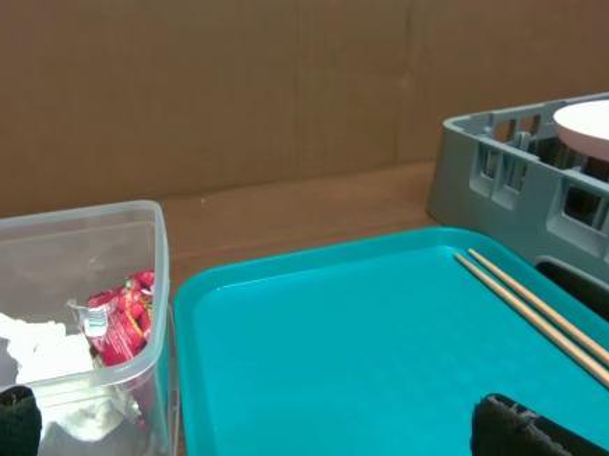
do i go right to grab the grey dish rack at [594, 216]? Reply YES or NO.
YES
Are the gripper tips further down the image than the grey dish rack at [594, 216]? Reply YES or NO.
YES
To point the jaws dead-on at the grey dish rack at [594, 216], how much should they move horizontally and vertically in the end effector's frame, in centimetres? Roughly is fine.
Right 25 cm, then down 5 cm
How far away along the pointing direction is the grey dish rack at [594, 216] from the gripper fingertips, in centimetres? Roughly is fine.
About 24 cm
